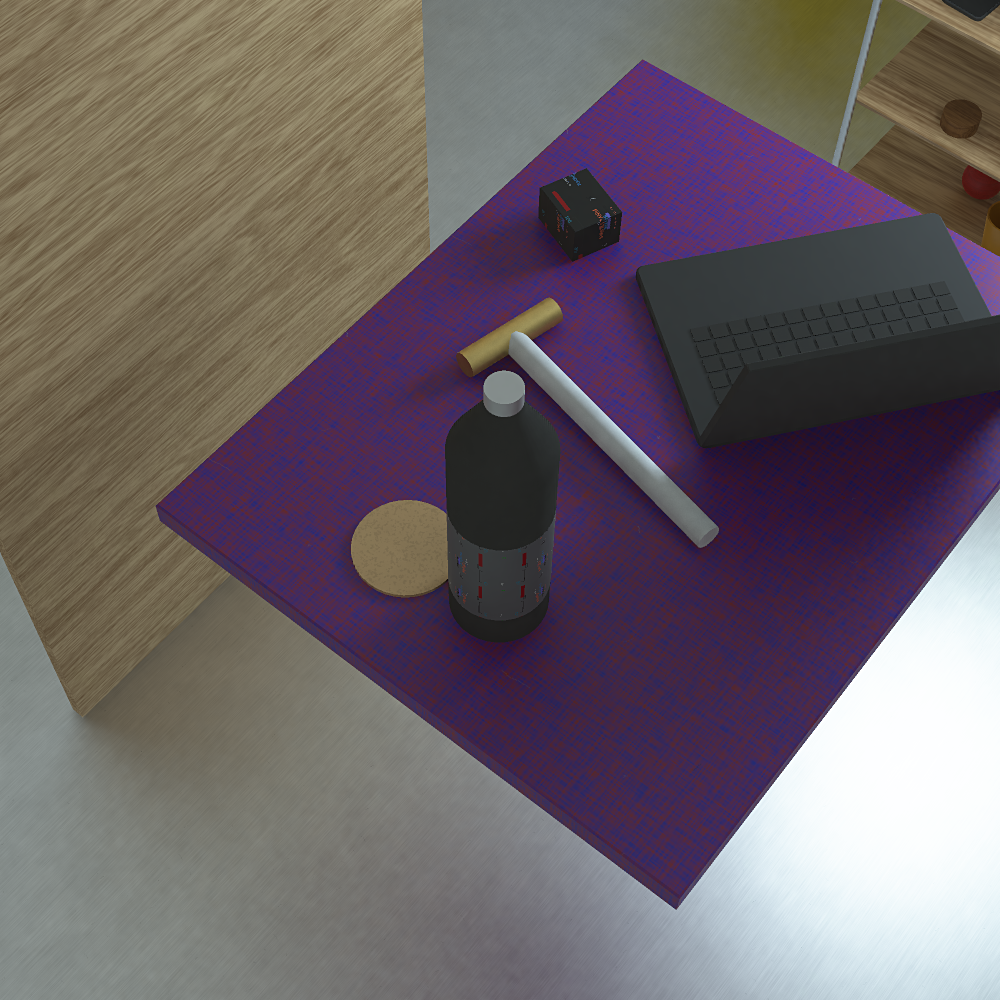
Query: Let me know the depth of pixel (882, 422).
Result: Roughly 1.58 meters
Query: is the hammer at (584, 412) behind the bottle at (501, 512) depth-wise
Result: Yes
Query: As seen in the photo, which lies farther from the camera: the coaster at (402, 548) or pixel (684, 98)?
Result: Pixel (684, 98)
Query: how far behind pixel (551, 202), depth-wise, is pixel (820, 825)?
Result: Roughly 0.63 meters
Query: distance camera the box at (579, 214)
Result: Roughly 1.66 meters
